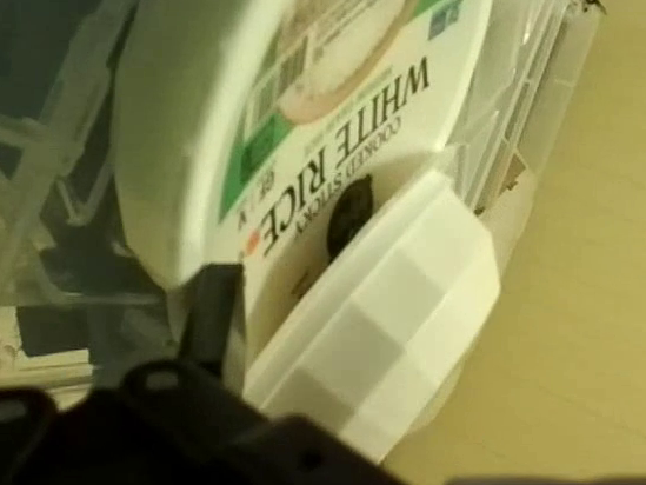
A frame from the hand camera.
Tell me: pixel (599, 135) or pixel (375, 474), which is nearer the camera?
=> pixel (375, 474)
Farther one, pixel (592, 261) or pixel (173, 416)?
=> pixel (592, 261)
I want to know how far pixel (460, 439) is from the camera. I need it in centimetres.
=> 184
Guess how far pixel (350, 464) is from the lens. I need it in centimetres.
=> 9
distance pixel (599, 135) and pixel (375, 474)
I need it in centimetres.
=> 186
Distance of pixel (180, 405) from the lens? I need it in centimetres.
=> 11
From pixel (350, 464), how far is pixel (460, 439)? I need it in centimetres.
=> 181
